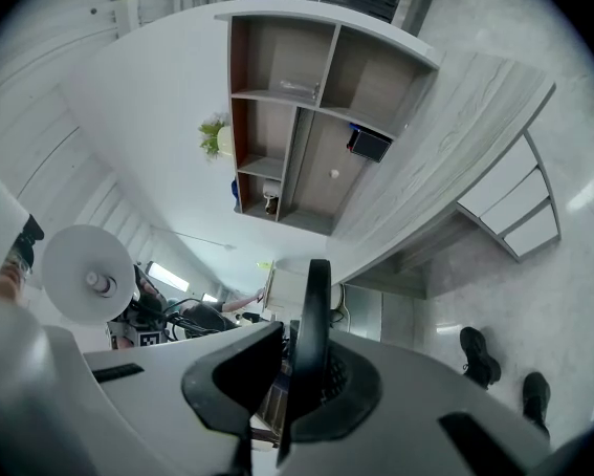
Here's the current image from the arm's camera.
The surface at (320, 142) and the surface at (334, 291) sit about 121 cm from each other.
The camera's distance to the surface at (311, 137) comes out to 62 cm.
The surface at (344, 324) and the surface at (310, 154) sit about 129 cm from each other.
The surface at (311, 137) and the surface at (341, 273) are 59 cm apart.
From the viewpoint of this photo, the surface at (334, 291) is 139 cm away.
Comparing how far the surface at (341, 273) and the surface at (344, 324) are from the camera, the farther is the surface at (344, 324).
